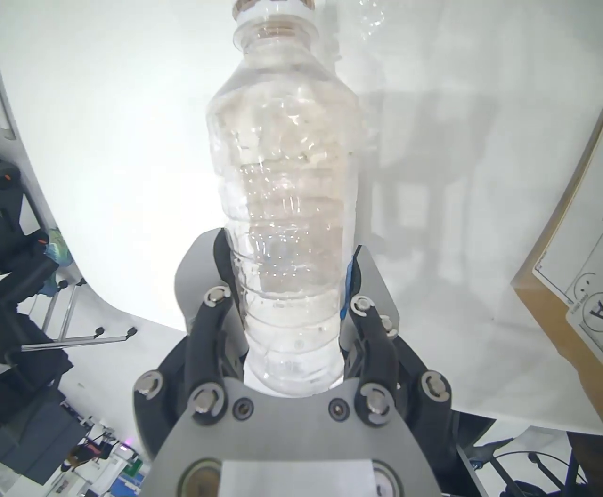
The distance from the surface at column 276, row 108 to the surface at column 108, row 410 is 4974 mm.
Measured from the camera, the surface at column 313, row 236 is 88 mm away.
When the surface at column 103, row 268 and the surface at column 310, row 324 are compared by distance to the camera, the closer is the surface at column 310, row 324.
